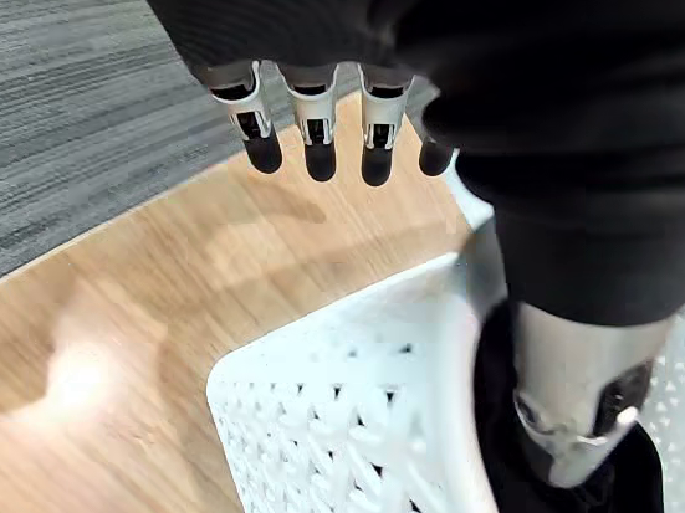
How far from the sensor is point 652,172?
0.138 feet

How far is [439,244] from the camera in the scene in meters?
0.326

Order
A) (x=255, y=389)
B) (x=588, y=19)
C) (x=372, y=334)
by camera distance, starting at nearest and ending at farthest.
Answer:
(x=588, y=19), (x=372, y=334), (x=255, y=389)

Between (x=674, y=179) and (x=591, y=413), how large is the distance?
0.165 ft

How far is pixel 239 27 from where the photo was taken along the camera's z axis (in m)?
0.069

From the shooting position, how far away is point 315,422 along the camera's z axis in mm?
105

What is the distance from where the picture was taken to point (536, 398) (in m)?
0.073

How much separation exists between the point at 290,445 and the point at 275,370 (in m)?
0.024

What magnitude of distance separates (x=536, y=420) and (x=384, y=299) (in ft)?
0.138

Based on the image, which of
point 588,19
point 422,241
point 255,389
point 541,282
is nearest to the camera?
point 588,19

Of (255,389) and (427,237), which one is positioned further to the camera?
(427,237)

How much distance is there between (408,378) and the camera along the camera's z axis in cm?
7.6

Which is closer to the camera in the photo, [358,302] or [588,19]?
[588,19]

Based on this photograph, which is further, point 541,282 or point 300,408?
point 300,408

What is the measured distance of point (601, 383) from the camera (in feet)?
0.218

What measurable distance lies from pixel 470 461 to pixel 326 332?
5.2 cm

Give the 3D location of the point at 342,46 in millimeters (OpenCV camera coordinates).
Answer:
(0, -38, 67)

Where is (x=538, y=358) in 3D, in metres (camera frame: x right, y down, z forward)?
(0.037, 0.019, 0.068)

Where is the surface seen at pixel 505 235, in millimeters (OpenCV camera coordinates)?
(27, -3, 61)

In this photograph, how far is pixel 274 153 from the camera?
7.41 inches

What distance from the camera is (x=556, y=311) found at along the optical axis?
61mm

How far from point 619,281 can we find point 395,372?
4.5 centimetres

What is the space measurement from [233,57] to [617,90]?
0.233 ft
